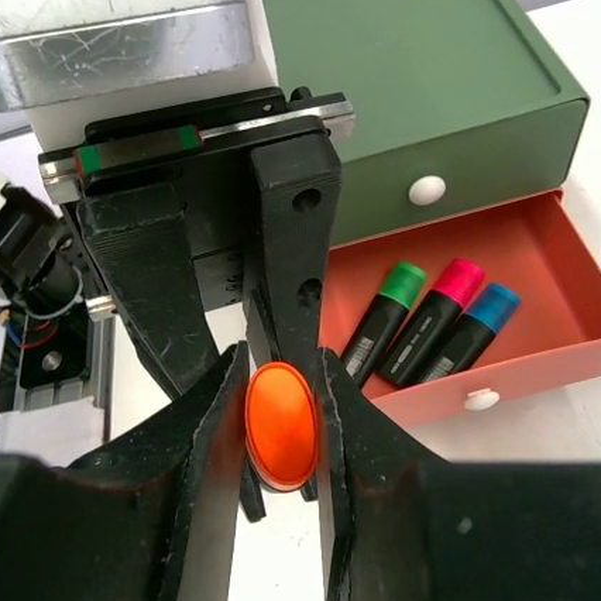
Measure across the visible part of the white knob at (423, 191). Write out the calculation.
True size ≈ 2.1 cm
Edge pixels: (410, 196), (444, 184)
Size in the image = √((444 - 410)² + (196 - 184)²) = 36 px
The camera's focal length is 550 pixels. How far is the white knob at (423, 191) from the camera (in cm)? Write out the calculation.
Distance = focal length × true size / size in the image = 550 × 2.1 / 36 = 32.1 cm
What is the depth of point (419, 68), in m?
0.308
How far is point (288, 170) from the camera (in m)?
0.114
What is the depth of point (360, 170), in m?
0.301
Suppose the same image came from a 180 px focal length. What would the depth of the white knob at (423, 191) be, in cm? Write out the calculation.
Distance = focal length × true size / size in the image = 180 × 2.1 / 36 = 10.5 cm
